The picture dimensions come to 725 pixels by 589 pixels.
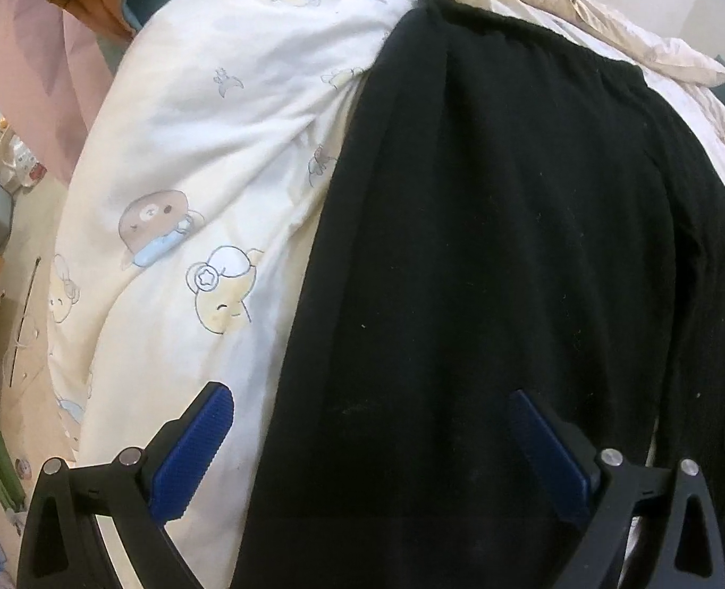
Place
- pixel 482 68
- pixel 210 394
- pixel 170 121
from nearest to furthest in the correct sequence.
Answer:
pixel 210 394 < pixel 170 121 < pixel 482 68

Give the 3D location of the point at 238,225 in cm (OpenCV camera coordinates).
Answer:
(-7.1, -3.9, 17.5)

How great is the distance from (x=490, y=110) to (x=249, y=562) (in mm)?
327

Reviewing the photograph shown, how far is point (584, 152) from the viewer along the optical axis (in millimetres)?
211

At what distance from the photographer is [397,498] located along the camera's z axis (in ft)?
0.419

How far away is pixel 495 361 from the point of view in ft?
0.494

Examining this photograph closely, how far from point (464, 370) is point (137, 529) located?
0.467 ft

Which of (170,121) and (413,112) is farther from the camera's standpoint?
(413,112)

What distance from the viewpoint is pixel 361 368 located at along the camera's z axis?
142mm

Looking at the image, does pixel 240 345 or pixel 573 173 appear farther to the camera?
pixel 573 173

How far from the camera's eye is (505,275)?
164 millimetres

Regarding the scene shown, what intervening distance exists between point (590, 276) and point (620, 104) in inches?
11.63

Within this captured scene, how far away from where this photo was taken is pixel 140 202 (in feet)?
0.508

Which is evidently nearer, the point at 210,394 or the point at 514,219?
the point at 210,394

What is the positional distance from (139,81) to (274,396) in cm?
19.7

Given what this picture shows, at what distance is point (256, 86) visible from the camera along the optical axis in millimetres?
171

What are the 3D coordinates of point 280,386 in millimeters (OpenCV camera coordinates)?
(-38, 42, 143)

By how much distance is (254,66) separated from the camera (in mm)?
165

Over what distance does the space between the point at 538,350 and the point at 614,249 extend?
106mm

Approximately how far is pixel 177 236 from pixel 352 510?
0.552 ft

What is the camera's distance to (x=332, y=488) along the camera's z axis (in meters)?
0.128

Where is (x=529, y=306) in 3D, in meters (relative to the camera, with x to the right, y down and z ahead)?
(0.090, 0.007, 0.161)

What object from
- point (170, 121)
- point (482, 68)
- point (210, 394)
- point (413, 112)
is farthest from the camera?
point (482, 68)
